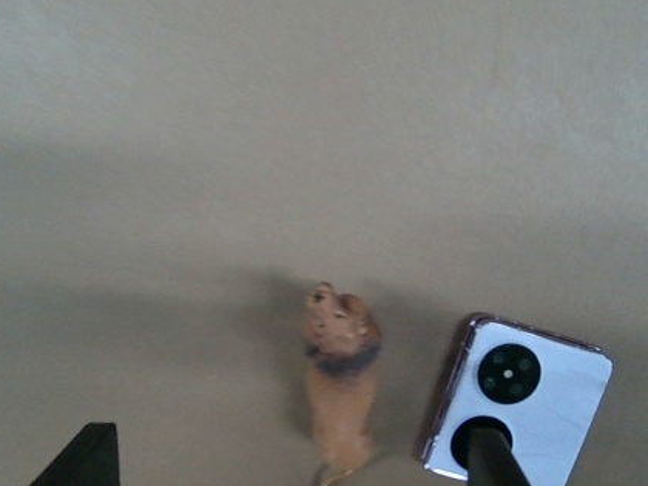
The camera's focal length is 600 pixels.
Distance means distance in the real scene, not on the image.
The Euclidean distance from point [545, 23] to point [343, 475] measures 25 centimeters.
The camera's distance to point [343, 475] comes out to 32 centimeters.
Measured from the camera, point [545, 23] is 28 centimeters away.
The distance from the camera to point [369, 141] is 29 centimeters.
From the lens, point [330, 452] is about 26 centimeters away.
The camera depth at point [241, 446] is 31 centimeters.
The camera depth at point [568, 82] is 29 centimeters.
Point [323, 105] lies at roughly 29 centimeters from the camera.
